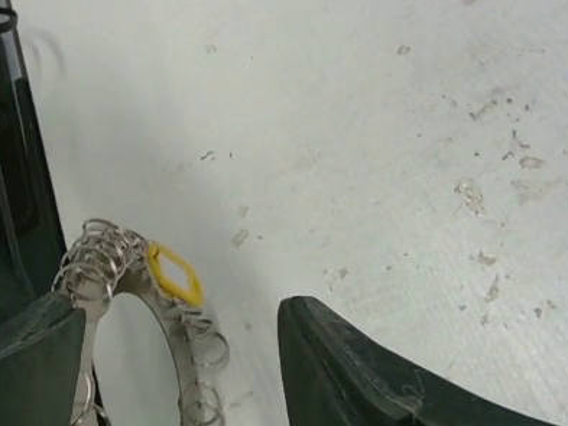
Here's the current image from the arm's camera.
**Please identify which of pixel (330, 119) and pixel (389, 285) is nearest the camera.**
In the comparison between pixel (330, 119) and pixel (389, 285), the closer to the camera is pixel (389, 285).

**Compared with pixel (377, 41), is pixel (534, 377) farther from the camera? Reply YES or NO.**
NO

**If I'm looking through this camera, how far away is pixel (32, 364) in mm? A rough figure will do.**
Along the camera's viewing axis, pixel (32, 364) is 103 millimeters out.

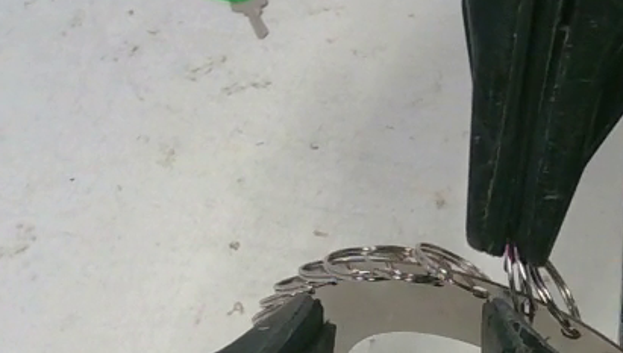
**Please identify which of pixel (441, 62) and pixel (478, 149) is nearest the camera.**
In the comparison between pixel (441, 62) and pixel (478, 149), the closer to the camera is pixel (478, 149).

**Compared with pixel (109, 162), is pixel (367, 271) farther from the camera? Reply YES or NO.**
NO

**If I'm looking through this camera, how far away is pixel (500, 140) in mm? A rough figure will do.**
Along the camera's viewing axis, pixel (500, 140) is 126 millimeters out.

